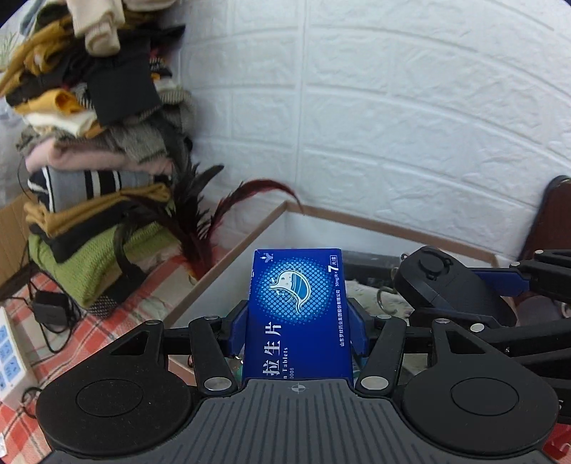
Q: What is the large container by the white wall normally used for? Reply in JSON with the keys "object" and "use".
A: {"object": "box", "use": "storing or carrying things"}
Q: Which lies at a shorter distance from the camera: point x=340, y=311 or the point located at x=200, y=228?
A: point x=340, y=311
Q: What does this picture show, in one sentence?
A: A black gripper is in front of a blue item with a white design, with an open box, a tall pile of fabrics and a white brick-patterned wall behind.
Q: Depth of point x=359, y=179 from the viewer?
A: 31.2 cm, roughly.
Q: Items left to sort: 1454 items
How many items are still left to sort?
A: 1454 items
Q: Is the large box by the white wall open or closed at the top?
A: Open at the top
